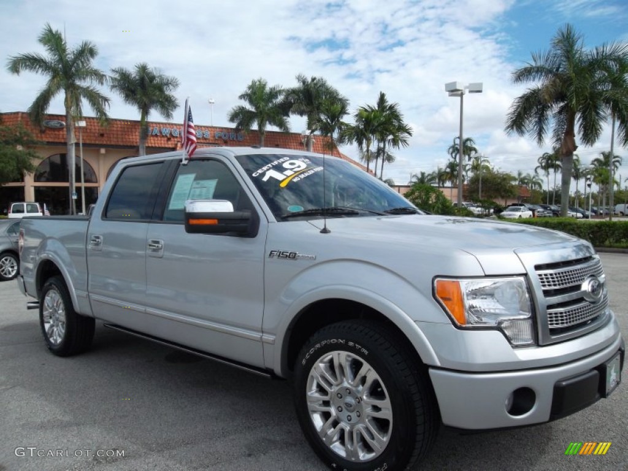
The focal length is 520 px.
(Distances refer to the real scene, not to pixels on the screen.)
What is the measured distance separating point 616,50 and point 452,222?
22.4 meters

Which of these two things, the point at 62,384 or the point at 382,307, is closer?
the point at 382,307

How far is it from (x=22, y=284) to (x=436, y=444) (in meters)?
4.88

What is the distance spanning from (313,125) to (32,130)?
1825cm

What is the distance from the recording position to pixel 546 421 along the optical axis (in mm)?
2463

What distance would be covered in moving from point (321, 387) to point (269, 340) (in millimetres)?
453

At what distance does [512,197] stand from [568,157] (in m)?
52.4

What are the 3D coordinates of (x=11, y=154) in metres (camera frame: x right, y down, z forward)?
(-17.15, -4.57, 29.53)

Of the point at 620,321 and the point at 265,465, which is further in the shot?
the point at 620,321

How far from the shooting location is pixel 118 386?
4.39m

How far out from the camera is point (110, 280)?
14.7 ft

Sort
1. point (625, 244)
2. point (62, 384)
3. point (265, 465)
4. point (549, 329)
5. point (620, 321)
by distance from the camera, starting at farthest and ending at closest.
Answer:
1. point (625, 244)
2. point (620, 321)
3. point (62, 384)
4. point (265, 465)
5. point (549, 329)

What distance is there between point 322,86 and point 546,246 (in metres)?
36.4

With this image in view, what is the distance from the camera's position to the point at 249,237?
332 centimetres

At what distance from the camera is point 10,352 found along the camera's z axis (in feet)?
18.0

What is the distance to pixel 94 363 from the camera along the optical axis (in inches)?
198

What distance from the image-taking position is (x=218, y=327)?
11.4 ft

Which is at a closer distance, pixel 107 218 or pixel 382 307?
pixel 382 307

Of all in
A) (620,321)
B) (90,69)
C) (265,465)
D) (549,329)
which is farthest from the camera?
(90,69)

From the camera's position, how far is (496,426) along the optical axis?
2.42 m

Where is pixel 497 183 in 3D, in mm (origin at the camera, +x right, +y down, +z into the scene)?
(24721, -6998, 70375)

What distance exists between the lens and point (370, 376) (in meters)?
2.66

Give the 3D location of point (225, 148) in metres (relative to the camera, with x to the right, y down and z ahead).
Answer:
(-0.66, -0.66, 3.92)
